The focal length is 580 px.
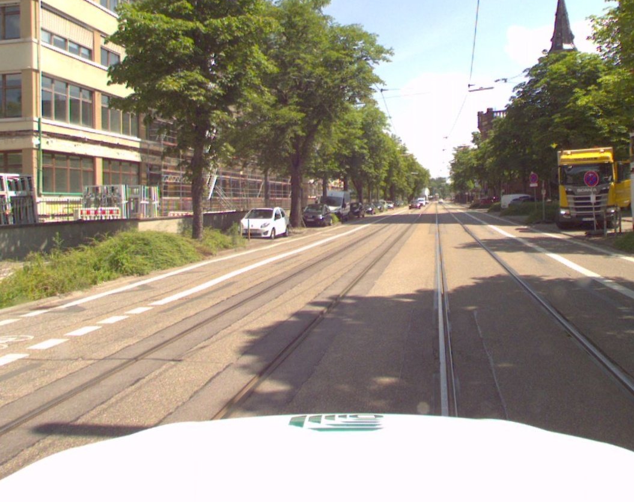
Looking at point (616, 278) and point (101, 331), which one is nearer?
point (101, 331)

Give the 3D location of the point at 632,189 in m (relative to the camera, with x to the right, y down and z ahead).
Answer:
(12.25, -2.39, 22.26)

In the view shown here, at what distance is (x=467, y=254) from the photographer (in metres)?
16.0

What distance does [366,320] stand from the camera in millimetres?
7703

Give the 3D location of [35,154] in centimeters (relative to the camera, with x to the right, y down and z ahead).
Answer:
(-1505, -513, 3117)

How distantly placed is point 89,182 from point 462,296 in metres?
32.7

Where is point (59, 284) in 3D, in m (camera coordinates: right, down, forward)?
(-5.12, 0.62, 11.83)

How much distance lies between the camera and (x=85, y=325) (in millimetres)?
8044

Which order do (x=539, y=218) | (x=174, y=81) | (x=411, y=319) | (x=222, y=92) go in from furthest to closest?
1. (x=539, y=218)
2. (x=222, y=92)
3. (x=174, y=81)
4. (x=411, y=319)

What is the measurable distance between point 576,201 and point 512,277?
17074 mm

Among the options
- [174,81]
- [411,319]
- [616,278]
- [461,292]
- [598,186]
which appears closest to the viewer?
[411,319]

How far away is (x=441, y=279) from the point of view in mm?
11479

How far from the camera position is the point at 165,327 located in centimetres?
755

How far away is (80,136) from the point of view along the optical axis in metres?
34.9

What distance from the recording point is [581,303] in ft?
27.3

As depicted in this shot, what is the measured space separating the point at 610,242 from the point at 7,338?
1785 centimetres

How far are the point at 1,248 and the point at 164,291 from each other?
793 cm

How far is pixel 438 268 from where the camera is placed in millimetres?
13117

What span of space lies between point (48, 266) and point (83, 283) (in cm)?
103

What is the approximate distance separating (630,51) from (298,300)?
14.8 metres

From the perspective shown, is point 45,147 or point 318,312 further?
point 45,147

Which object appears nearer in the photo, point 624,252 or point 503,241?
point 624,252

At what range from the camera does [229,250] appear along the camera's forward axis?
2016 centimetres
